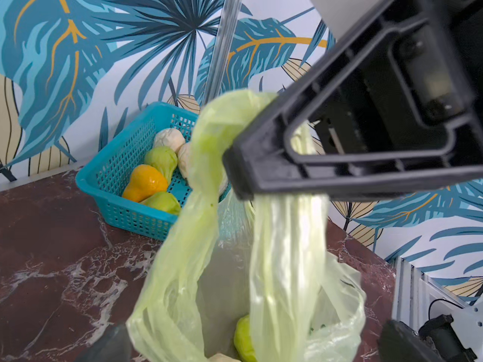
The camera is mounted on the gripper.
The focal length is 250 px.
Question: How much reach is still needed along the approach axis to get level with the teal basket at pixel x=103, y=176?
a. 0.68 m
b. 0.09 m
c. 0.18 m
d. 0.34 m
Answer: d

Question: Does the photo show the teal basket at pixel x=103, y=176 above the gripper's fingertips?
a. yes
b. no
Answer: a

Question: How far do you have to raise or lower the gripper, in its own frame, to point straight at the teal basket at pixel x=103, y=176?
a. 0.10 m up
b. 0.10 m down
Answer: b

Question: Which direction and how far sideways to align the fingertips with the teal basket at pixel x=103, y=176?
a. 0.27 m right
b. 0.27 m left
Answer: b

